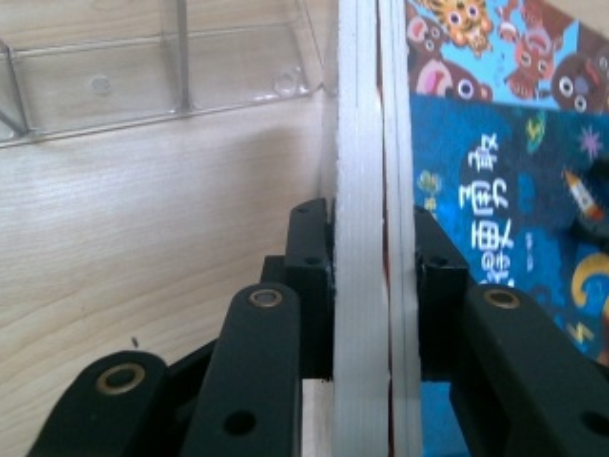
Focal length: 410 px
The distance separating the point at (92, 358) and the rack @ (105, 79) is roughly 14.8 cm.
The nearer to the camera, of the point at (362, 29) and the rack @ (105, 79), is the point at (362, 29).
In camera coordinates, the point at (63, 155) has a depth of 21.8 cm.
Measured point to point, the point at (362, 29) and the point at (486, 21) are 21.6 cm apart.
